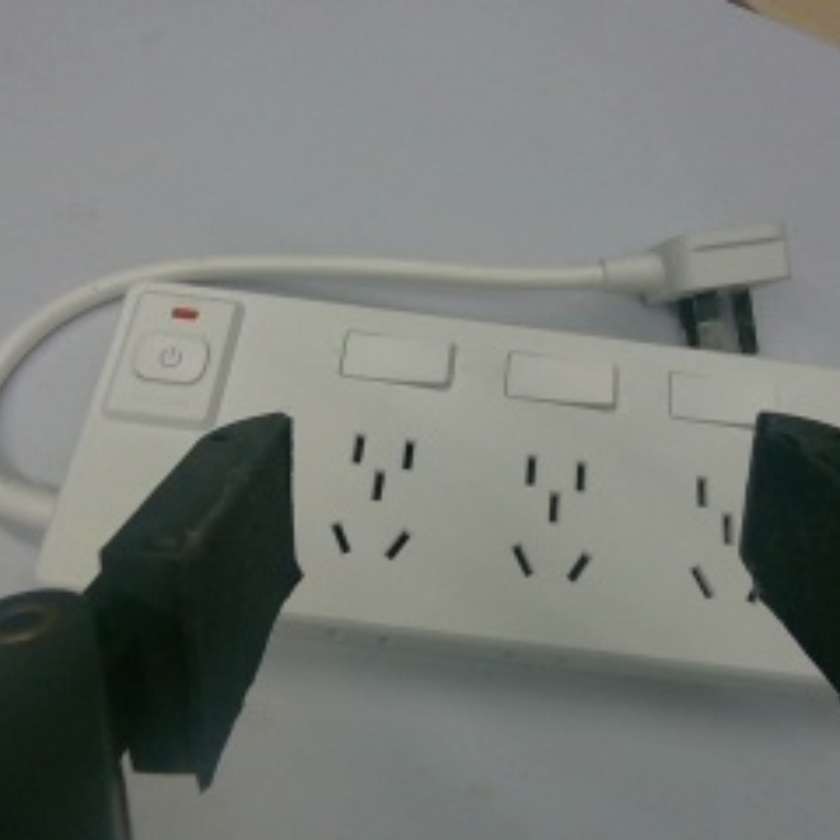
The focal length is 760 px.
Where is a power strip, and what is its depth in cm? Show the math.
Location: (526, 456)
Opposite edges: (449, 644), (489, 328)
Apparent span = √((489 − 449)² + (644 − 328)²) = 319 px
True span ≈ 8.3 cm
Depth = focal length × true span / apparent span = 760 × 8.3 / 319 = 19.8 cm
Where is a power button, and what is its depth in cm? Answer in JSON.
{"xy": [169, 358], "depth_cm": 19.5}
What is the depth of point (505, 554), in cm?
18.2
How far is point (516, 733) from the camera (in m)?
0.188
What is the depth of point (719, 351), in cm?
22.6
